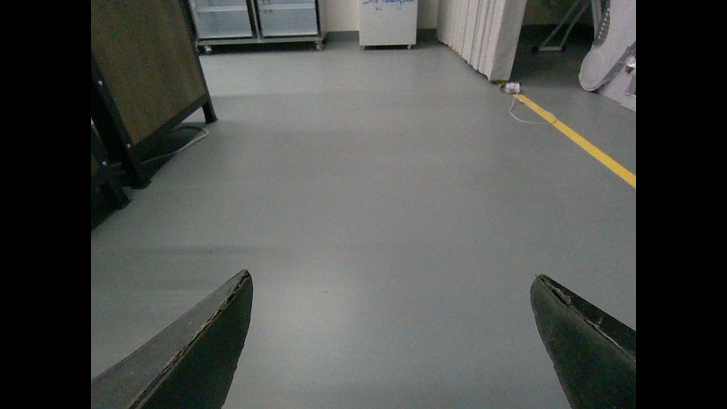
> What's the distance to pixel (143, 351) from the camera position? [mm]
67 mm
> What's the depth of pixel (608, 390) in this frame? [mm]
72 mm
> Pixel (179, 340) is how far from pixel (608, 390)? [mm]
91 mm
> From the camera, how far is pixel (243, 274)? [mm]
95 mm
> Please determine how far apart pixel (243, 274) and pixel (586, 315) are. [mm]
88 mm
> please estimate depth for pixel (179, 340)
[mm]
69 mm
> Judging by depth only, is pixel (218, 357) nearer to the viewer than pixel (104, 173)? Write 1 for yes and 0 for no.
1
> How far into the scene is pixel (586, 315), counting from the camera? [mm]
79 mm
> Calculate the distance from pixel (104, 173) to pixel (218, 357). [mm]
1264 mm
